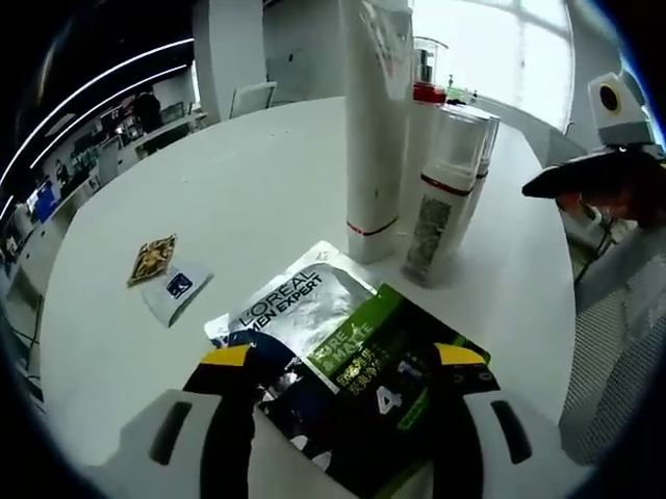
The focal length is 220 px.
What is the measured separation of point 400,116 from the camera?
0.334ft

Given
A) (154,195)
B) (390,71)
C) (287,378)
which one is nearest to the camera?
(390,71)

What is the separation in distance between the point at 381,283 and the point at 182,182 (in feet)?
1.273

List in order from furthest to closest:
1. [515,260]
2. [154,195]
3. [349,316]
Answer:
[154,195] > [515,260] > [349,316]

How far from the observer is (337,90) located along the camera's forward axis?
2.298m

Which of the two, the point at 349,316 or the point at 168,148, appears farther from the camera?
the point at 168,148

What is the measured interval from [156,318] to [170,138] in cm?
322.0

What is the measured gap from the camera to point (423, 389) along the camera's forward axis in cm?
10.0

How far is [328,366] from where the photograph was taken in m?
0.113

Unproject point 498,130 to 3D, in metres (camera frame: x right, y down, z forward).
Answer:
(0.803, -0.590, 0.755)

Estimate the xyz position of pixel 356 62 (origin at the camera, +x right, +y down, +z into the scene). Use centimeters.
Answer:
(0.9, -8.6, 7.4)

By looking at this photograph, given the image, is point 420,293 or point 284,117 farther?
point 284,117

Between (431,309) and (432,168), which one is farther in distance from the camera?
(431,309)

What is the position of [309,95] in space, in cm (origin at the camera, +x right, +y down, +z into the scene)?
(-40.0, -216.8, 253.7)

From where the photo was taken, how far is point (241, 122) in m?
0.686

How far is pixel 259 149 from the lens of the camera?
1.294 feet

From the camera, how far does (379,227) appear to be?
0.486ft

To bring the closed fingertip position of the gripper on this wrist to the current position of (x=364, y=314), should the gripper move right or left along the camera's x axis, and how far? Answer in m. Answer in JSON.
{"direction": "right", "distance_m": 0.020}

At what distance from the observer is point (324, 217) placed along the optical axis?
0.218 meters

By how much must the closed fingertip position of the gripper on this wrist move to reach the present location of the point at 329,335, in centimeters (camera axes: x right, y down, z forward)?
(-0.3, 0.3, 0.3)

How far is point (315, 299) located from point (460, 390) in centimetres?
10.7

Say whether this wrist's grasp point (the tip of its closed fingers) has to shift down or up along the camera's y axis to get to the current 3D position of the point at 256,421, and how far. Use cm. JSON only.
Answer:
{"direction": "down", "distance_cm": 4.6}

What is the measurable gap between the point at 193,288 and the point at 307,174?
210mm

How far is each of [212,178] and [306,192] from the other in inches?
7.37

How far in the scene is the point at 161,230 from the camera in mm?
218

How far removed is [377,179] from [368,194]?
0.012 metres

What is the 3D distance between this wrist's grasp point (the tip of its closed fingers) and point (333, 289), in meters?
0.036
